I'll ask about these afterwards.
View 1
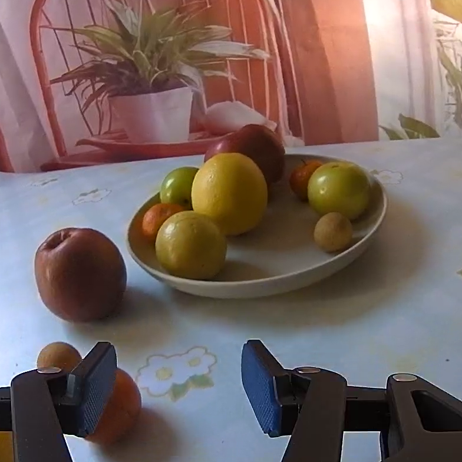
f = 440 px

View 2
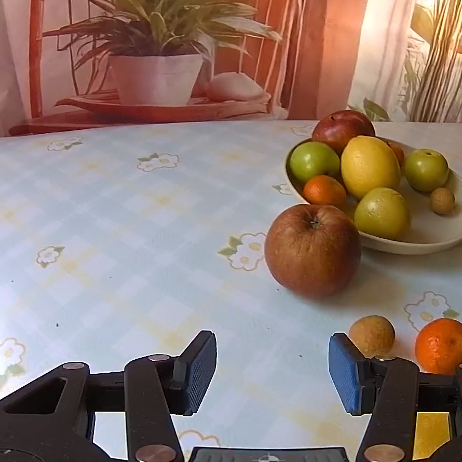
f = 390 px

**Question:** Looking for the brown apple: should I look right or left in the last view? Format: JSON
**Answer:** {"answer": "right"}

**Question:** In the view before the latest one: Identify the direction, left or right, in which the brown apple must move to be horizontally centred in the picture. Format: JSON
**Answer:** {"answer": "right"}

